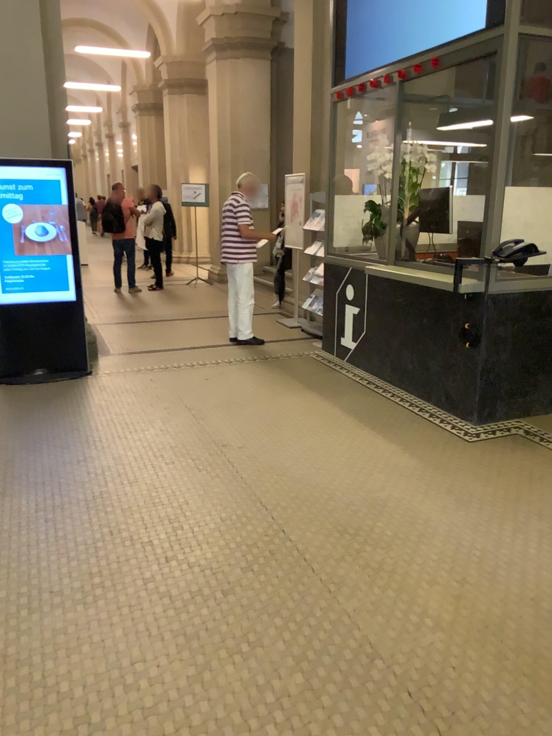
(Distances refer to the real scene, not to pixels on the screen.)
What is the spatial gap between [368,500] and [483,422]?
145cm

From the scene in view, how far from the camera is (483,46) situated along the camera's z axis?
152 inches

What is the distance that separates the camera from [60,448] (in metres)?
3.79

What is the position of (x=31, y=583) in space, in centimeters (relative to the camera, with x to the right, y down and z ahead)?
(-98, 87, 244)

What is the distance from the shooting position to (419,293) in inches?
183

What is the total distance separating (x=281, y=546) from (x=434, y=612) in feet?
2.39

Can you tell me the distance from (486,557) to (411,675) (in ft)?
2.69

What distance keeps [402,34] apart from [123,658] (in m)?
4.48

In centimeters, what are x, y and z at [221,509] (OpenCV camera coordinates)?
(-28, 72, 306)

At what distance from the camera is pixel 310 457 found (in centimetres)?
369

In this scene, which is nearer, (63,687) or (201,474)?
(63,687)

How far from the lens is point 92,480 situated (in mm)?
3352

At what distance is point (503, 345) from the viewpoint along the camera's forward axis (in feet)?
13.6

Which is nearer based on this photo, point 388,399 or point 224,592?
point 224,592

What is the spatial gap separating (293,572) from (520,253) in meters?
2.51

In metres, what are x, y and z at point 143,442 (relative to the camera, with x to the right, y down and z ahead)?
(-0.85, 0.49, 3.88)

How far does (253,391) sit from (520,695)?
3.26 meters

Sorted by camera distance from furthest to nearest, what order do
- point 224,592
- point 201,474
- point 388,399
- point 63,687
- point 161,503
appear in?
point 388,399 > point 201,474 > point 161,503 > point 224,592 > point 63,687

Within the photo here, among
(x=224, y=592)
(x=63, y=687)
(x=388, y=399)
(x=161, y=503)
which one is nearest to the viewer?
(x=63, y=687)

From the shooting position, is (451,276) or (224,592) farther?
(451,276)

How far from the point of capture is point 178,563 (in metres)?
2.59

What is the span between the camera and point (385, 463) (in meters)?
3.61

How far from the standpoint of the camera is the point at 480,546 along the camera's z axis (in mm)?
2721
